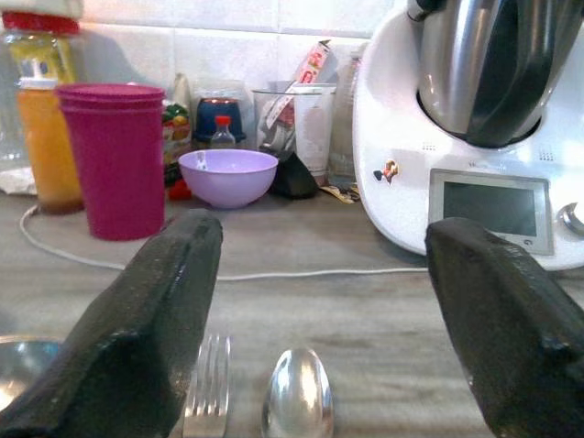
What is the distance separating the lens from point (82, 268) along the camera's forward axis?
359 mm

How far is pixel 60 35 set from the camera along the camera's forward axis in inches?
21.37

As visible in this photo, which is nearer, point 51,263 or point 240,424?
point 240,424

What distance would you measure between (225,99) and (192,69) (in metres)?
0.078

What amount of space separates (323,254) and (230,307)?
0.446 ft

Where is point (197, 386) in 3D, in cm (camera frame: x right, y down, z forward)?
(-6.0, 10.7, 23.8)

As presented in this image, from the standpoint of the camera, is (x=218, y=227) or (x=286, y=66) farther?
(x=286, y=66)

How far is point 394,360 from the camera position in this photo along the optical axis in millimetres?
270

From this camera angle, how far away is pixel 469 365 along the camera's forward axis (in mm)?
79

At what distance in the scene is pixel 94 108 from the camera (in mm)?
362

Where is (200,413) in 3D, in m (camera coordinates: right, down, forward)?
(-0.054, 0.115, 0.220)

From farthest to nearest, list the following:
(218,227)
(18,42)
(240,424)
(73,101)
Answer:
(18,42) > (73,101) > (240,424) > (218,227)

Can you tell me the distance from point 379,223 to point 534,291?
0.343 m

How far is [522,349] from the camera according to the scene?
6.2 cm

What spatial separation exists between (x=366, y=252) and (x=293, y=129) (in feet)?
0.899

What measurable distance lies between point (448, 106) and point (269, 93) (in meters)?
0.295

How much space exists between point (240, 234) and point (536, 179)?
1.103ft

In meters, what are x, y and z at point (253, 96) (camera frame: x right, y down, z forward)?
(-0.065, -0.208, 0.630)

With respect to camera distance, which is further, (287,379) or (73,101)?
(73,101)

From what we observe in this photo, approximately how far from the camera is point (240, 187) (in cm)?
49.5

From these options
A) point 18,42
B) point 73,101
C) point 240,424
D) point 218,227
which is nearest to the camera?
point 218,227

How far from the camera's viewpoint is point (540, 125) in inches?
16.72

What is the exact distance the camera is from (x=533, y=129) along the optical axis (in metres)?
0.428
